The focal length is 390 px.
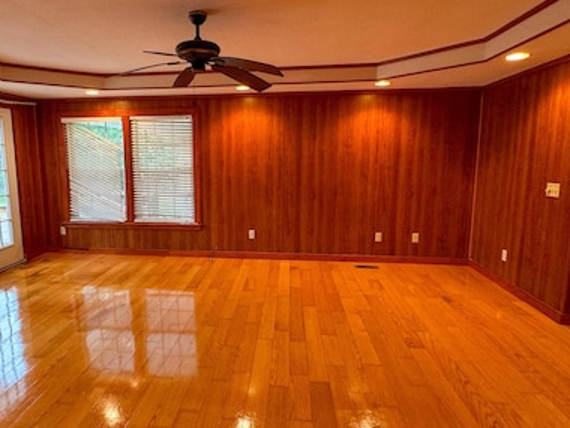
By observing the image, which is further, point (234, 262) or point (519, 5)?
point (234, 262)

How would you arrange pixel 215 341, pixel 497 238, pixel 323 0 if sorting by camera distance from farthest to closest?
pixel 497 238 → pixel 215 341 → pixel 323 0

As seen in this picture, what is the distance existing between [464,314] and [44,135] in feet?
18.5

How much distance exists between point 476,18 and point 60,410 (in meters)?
3.71

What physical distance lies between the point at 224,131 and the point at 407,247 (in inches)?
112

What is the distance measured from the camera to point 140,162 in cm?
524

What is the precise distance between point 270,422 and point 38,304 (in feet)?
8.97

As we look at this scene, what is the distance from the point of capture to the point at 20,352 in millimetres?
2630

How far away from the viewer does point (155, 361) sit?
2.65 meters

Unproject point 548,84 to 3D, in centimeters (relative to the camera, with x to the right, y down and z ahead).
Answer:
(230, -116, 383)

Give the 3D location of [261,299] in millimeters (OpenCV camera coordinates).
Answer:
(-268, 851, 3896)

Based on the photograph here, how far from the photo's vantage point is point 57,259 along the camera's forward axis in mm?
5106

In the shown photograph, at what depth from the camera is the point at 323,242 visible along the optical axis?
534 cm

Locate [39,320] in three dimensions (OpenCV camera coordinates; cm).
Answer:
(-217, 94, 317)

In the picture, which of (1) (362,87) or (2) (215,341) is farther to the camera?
(1) (362,87)

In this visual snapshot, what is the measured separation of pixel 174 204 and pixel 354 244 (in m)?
2.52

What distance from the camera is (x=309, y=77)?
172 inches

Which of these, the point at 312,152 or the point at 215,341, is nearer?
the point at 215,341

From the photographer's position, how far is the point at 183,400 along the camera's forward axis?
7.38 feet

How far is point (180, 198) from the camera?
17.5ft

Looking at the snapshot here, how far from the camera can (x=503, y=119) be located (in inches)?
179

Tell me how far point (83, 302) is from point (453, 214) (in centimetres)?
447

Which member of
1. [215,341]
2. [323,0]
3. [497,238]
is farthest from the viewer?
[497,238]
